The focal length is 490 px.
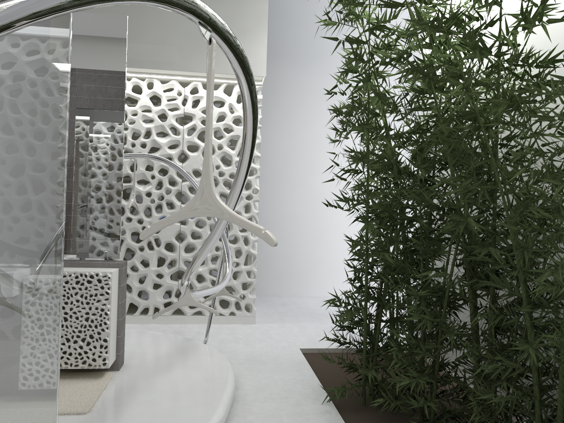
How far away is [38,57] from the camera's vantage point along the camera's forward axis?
1.95 metres

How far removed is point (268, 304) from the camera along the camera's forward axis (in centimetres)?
781

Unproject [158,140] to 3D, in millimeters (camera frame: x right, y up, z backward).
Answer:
(-1565, 907, -6211)

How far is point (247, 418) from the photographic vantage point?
11.1 feet

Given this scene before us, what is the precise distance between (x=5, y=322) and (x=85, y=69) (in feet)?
9.08

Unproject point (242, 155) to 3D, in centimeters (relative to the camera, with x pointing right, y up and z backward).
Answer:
(-17, 24, -210)

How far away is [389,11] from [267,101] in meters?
2.84

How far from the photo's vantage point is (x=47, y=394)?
2.18 meters

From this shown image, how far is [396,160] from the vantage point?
3.84 m

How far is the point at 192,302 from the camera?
10.0 feet

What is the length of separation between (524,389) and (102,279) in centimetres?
280

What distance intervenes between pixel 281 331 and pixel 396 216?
9.18 ft

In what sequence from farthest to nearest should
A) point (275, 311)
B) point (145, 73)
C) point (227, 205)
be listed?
point (275, 311), point (145, 73), point (227, 205)

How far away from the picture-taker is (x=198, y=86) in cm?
630

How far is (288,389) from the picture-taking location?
396cm

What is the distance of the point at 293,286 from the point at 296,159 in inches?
89.0

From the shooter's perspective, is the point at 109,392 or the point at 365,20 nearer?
the point at 109,392

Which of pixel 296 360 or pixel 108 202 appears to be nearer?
pixel 108 202

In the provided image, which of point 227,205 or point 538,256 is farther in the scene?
point 538,256

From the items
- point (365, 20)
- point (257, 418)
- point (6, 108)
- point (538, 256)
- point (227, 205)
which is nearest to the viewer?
point (6, 108)

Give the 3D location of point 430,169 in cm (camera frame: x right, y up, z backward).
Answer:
(105, 29, -343)

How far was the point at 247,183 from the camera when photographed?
7204 millimetres

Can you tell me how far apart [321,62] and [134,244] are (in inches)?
190
